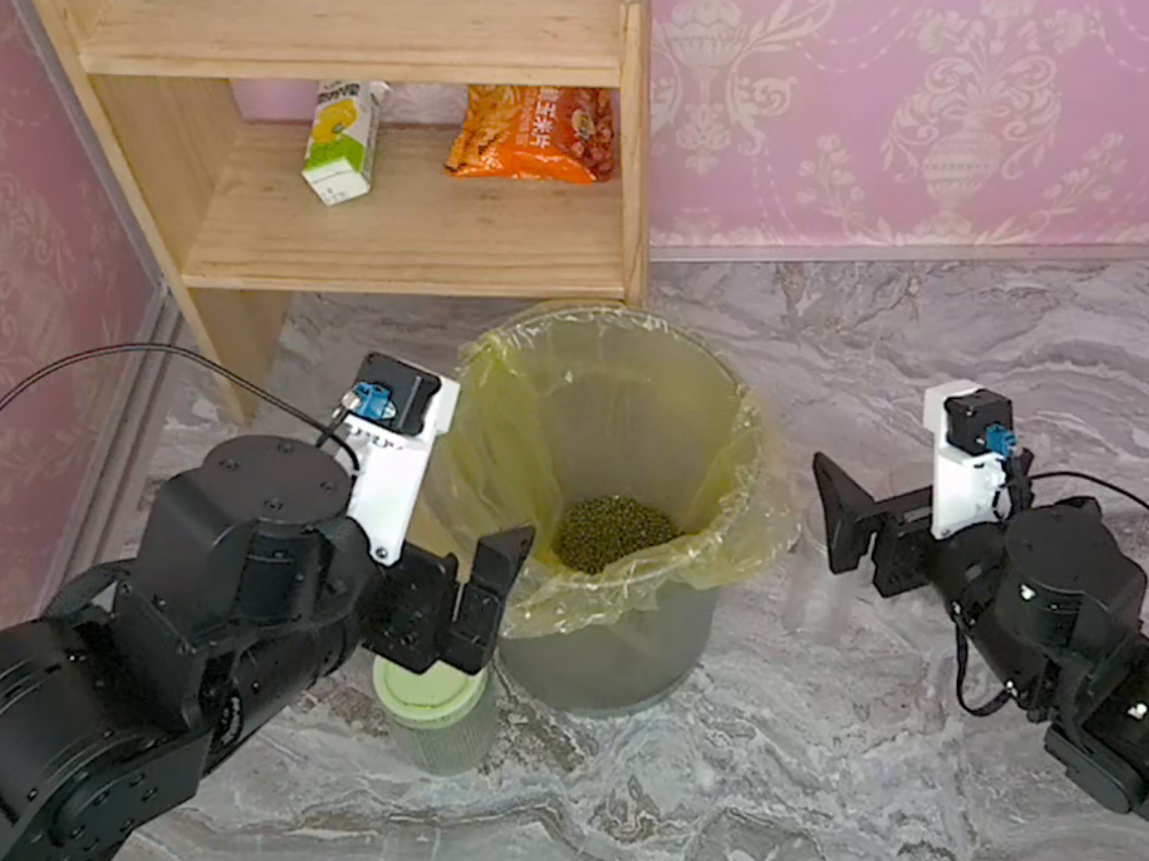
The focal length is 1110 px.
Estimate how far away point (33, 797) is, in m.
0.369
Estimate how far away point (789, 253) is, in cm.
125.4
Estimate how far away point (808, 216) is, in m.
1.227
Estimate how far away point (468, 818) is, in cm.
85.2
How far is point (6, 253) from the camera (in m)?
0.969
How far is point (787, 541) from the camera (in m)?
0.745
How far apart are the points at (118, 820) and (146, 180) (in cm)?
58.2
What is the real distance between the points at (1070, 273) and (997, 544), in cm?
64.1
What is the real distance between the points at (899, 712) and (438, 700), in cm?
37.9
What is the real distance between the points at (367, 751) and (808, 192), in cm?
70.9
